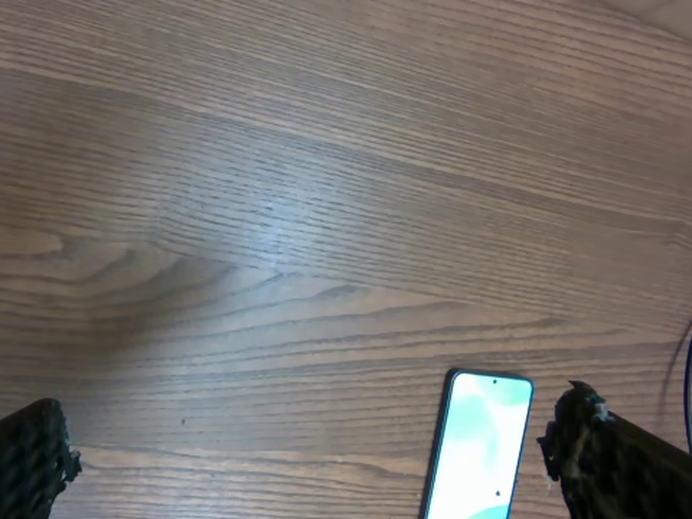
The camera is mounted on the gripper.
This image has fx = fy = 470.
Left or right of the gripper: the phone at pixel <486, 402>?
right
Ignoring left-right and up-down, how far ahead of the fingers along the gripper's pointing direction is the phone at pixel <486, 402>?
200mm
